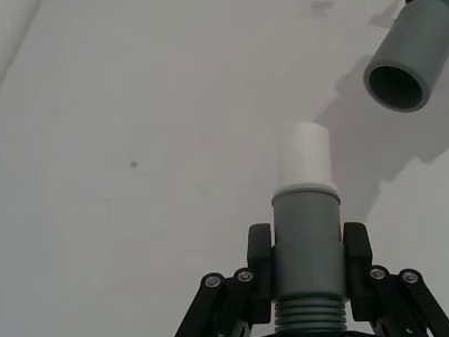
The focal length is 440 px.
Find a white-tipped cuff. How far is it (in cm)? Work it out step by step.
Location: (304, 200)
Opposite edges: (273, 228), (340, 225)
Size in the image = √((340 - 273)² + (228 - 225)²) = 67 px
Actual size ≈ 2.2 cm
Depth = focal length × actual size / size in the image = 440 × 2.2 / 67 = 14.4 cm
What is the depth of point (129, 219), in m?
0.257
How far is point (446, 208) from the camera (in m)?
0.236
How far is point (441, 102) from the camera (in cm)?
27.2
